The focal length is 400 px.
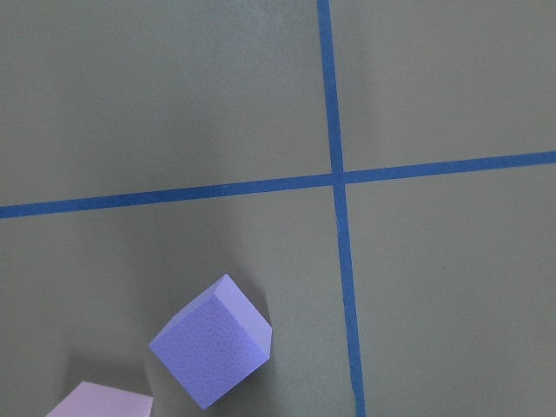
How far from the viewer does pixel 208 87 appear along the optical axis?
32.9 cm

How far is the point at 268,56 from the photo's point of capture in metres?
0.328

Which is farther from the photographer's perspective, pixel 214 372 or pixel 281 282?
pixel 281 282

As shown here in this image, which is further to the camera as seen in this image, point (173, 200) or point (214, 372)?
point (173, 200)

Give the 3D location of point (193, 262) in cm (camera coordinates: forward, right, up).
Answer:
(33.9, -7.2, -4.7)

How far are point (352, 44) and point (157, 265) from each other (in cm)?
24.4

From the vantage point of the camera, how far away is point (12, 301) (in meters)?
0.340

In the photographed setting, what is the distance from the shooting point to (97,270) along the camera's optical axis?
0.339m

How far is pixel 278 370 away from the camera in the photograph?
34.4 centimetres

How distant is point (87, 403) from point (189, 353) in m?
0.110

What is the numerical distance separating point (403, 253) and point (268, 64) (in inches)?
7.60

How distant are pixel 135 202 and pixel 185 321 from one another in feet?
0.376

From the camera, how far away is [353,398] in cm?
34.6

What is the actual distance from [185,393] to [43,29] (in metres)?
0.327

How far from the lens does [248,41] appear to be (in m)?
0.327

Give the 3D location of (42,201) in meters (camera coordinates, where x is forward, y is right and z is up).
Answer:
(0.335, -0.198, 0.005)

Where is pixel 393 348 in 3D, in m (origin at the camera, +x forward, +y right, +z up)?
(0.343, 0.098, -0.121)

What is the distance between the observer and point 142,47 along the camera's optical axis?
1.075ft

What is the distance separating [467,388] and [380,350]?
83 millimetres

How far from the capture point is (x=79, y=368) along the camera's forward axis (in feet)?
1.129
